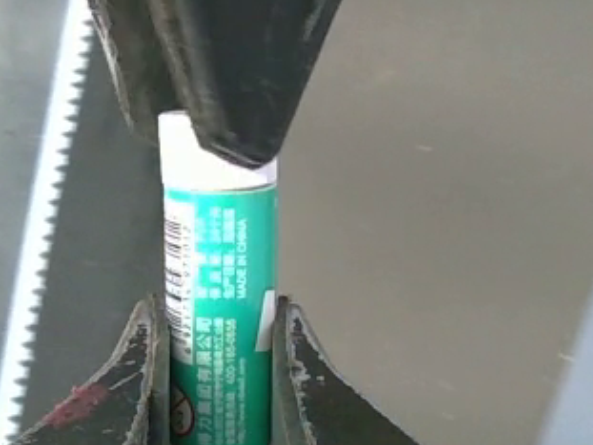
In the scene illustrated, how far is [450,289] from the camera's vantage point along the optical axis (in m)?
0.434

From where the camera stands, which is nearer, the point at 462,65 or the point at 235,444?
the point at 235,444

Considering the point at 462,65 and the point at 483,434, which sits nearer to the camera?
the point at 483,434

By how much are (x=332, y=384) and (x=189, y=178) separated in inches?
1.53

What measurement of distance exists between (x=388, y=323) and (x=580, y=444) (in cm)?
12.1

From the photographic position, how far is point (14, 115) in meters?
0.464

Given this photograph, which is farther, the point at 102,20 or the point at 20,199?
the point at 20,199

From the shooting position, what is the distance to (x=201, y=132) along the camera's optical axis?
0.365 ft

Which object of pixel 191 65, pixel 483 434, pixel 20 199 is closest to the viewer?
pixel 191 65

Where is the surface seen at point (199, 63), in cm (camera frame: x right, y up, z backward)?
(-1.4, 2.2, -10.5)

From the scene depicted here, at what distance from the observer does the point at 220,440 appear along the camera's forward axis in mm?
125

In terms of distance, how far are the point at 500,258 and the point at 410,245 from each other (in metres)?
0.051

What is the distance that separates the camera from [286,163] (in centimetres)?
45.2

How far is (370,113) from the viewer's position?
455 millimetres

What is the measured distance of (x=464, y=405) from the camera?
1.385 ft

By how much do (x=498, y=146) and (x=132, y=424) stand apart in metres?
0.391

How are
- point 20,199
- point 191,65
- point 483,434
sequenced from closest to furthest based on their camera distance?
1. point 191,65
2. point 483,434
3. point 20,199

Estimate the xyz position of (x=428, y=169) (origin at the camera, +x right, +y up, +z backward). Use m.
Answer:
(0.077, 0.032, -0.447)

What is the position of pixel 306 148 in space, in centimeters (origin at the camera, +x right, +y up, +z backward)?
(0.5, 4.5, -45.3)

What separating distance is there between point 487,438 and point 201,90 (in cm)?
36.0

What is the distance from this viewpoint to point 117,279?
1.452 ft

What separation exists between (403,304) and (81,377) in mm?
193

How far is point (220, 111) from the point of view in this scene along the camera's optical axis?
108 mm
